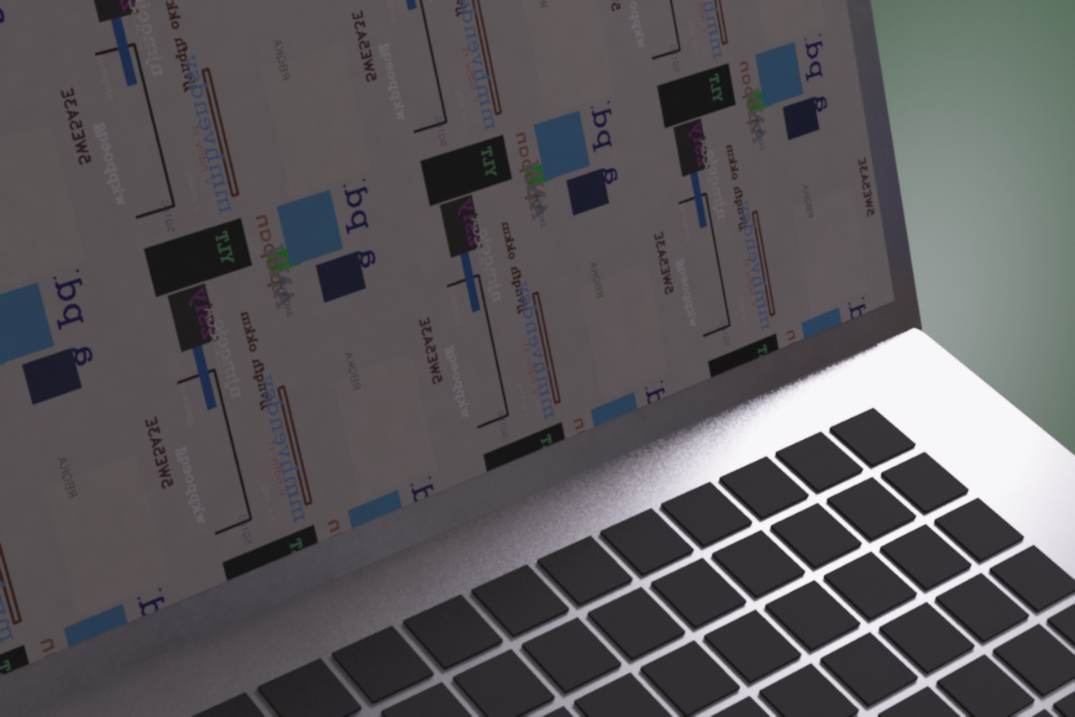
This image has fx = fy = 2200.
Which object has the greater depth, pixel (1066, 463) or pixel (317, 641)? Use a full sentence. Given pixel (1066, 463) and pixel (317, 641), the farther one from the lens is pixel (1066, 463).
Can you measure pixel (291, 238) to pixel (757, 197)? Use a full sentence. From pixel (291, 238) to pixel (757, 197) it is 13.6 centimetres.
From the camera's viewpoint, is pixel (942, 366) closer in than pixel (291, 238)? no
